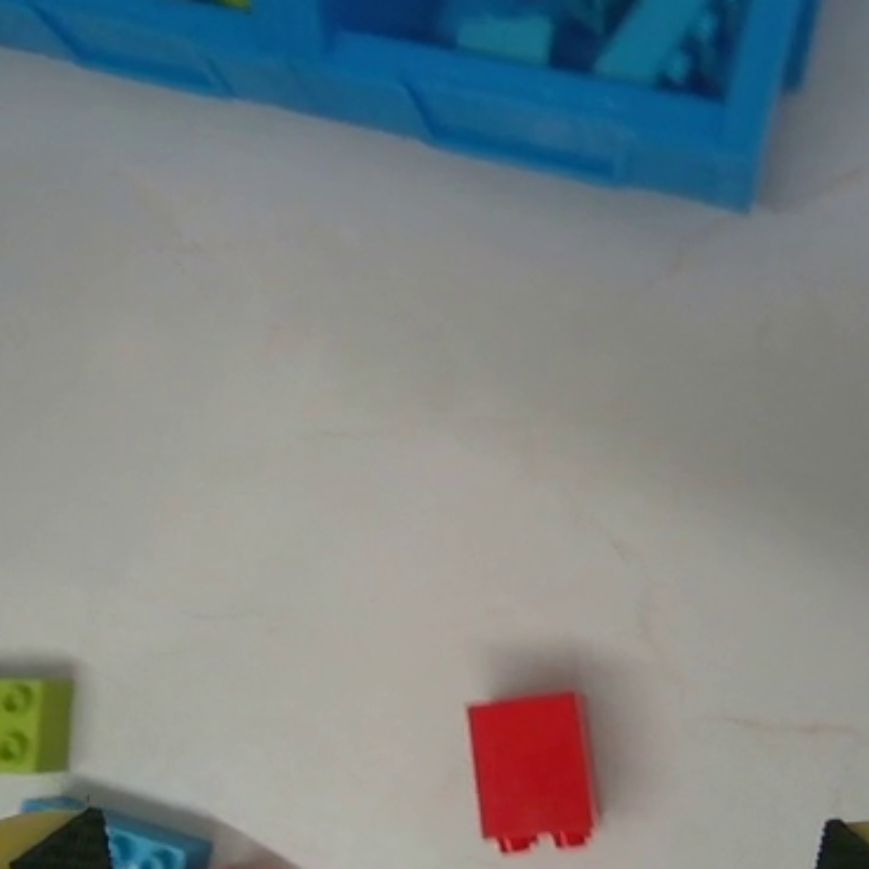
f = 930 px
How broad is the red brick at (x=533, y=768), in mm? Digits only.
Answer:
34
